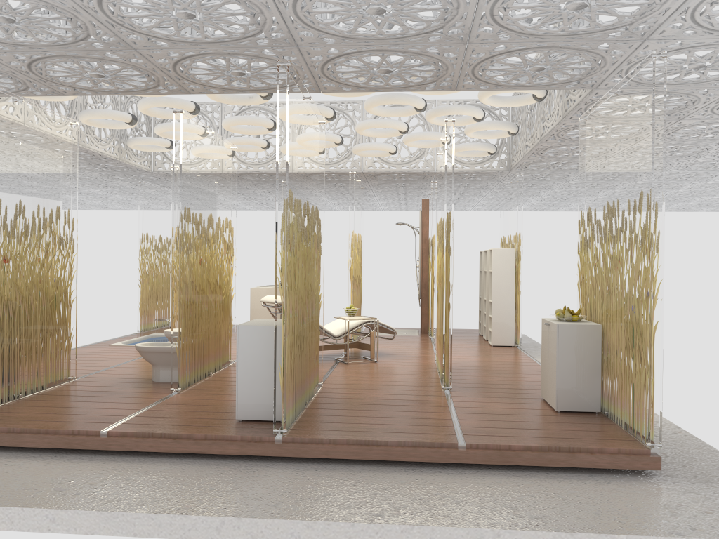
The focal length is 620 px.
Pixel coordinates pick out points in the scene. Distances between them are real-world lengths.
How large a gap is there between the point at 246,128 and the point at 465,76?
415cm

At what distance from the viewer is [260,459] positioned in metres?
4.32

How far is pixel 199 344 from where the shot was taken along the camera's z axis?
6234 millimetres

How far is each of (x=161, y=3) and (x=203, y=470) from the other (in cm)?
297

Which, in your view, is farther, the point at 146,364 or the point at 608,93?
the point at 146,364

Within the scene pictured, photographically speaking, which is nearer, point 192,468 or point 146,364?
point 192,468

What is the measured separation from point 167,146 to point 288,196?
6006 millimetres

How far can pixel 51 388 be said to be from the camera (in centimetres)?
587

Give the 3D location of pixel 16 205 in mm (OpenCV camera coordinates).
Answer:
(-2919, -541, 5299)

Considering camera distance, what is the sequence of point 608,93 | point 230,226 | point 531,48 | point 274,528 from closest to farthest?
point 274,528 < point 531,48 < point 608,93 < point 230,226

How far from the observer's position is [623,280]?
4.59 metres

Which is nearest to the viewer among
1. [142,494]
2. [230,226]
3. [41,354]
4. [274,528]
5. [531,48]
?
[274,528]

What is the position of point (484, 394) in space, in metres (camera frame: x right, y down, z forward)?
(1.16, 1.17, 5.79)

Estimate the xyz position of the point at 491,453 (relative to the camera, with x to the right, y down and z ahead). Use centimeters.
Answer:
(88, 122, 412)

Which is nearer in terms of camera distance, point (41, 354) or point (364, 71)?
point (364, 71)

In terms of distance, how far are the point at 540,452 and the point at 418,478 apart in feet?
2.74

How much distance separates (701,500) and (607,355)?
57.2 inches

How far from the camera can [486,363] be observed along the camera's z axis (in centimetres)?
766

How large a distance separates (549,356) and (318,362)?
2.07 metres

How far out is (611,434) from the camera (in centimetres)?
444

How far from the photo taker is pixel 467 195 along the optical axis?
1386 cm

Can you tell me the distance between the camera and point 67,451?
14.6 feet

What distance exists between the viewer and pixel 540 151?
855 cm
